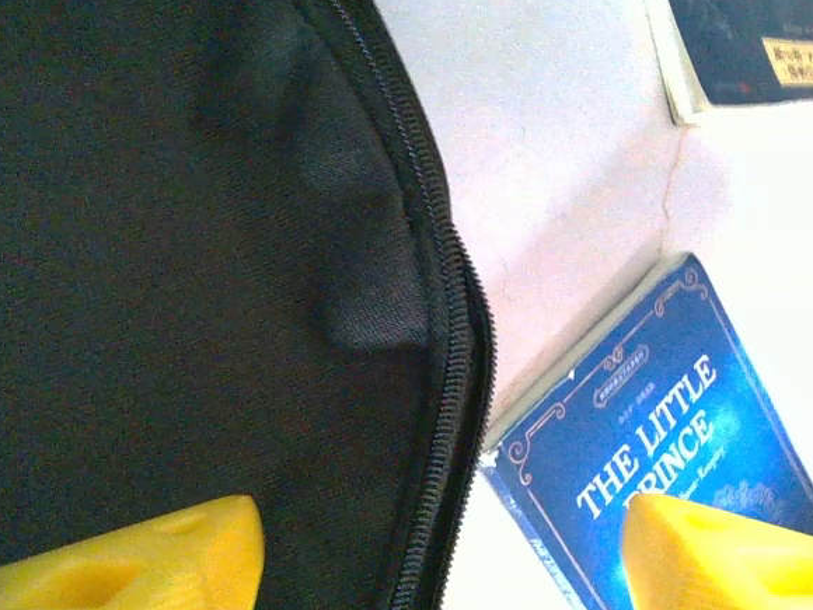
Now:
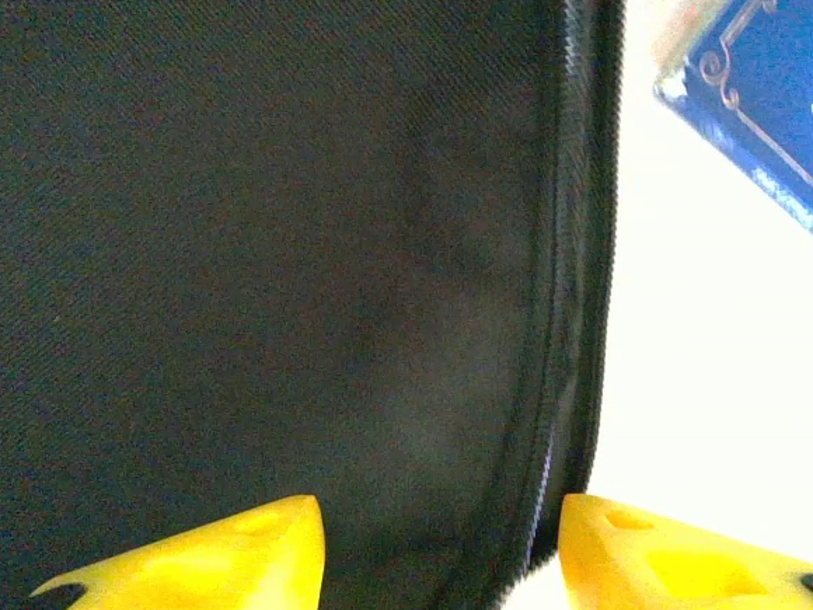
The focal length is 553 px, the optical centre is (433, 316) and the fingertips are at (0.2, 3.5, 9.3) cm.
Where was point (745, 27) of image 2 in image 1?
[544, 428]
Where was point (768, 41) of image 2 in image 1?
[557, 441]
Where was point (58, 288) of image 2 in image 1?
out of view
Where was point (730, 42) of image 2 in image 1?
[533, 437]
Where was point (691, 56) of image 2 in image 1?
[504, 442]
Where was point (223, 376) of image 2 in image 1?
out of view
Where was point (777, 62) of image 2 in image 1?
[560, 458]
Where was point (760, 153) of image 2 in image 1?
[538, 525]
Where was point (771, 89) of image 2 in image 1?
[553, 477]
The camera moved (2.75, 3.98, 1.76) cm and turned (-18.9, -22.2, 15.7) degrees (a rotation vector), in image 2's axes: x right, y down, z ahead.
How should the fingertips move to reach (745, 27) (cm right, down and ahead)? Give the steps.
In image 1: (544, 428)
Lens distortion: small
Corrected for the turn = (544, 428) rotated by (18.9, 22.2, -15.7) degrees = (804, 173)
Disparity in y = 173 - 27 = 146 px
Pixels from centre = 173 - 316 = -143 px
Depth = (focal length * move down - pixels from centre * move ahead) / disparity = (553 * 3.98 - (-143) * 1.76) / 146 = (2200.94 - (-251.68)) / 146 = 2452.62 / 146 = 16.8 cm
Right of the camera ≈ 9.6 cm
Down from the camera ≈ -8.9 cm
From the fingertips = (right, down, depth) - fingertips = (9.6, -8.9, 16.8) - (0.2, 3.5, 9.3) = (9.4, -12.4, 7.5) cm
If I closed now, would that point be between the fingertips? no
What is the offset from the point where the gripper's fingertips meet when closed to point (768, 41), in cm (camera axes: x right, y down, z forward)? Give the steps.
In image 1: (557, 441)
Lens distortion: small
Corrected for the turn = (557, 441) rotated by (18.9, 22.2, -15.7) degrees = (824, 183)
Disparity in y = 183 - 41 = 142 px
Pixels from centre = 183 - 316 = -133 px
Depth = (focal length * move down - pixels from centre * move ahead) / disparity = (553 * 3.98 - (-133) * 1.76) / 142 = (2200.94 - (-234.08)) / 142 = 2435.02 / 142 = 17.1 cm
Right of the camera ≈ 10.5 cm
Down from the camera ≈ -8.6 cm
From the fingertips = (right, down, depth) - fingertips = (10.5, -8.6, 17.1) - (0.2, 3.5, 9.3) = (10.3, -12.1, 7.8) cm
If I closed now, would that point be between the fingertips? no
